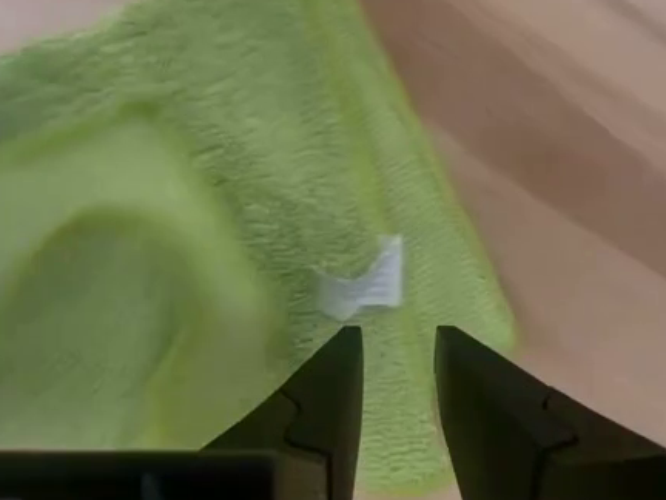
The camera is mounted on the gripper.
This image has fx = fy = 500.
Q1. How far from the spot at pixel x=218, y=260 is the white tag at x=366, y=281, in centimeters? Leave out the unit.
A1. 4.9

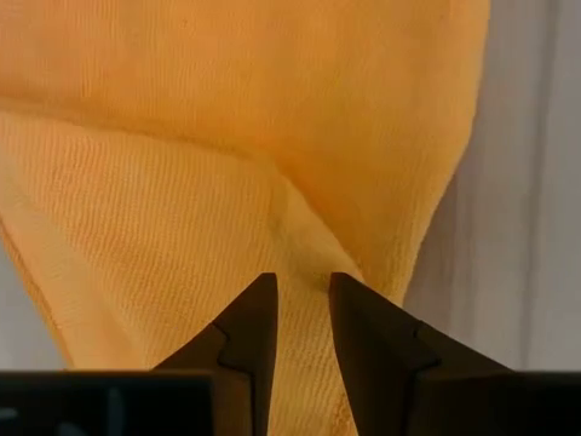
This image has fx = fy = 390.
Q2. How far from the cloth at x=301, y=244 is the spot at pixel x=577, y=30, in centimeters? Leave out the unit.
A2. 10.0

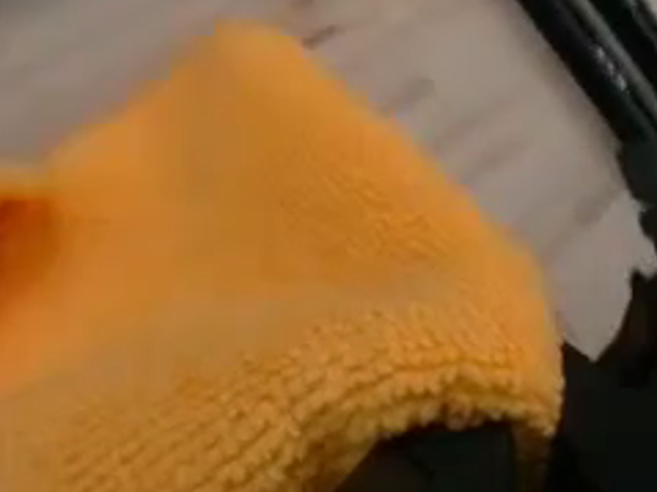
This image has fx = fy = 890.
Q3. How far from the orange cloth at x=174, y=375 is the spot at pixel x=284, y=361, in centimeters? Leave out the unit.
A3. 1.3

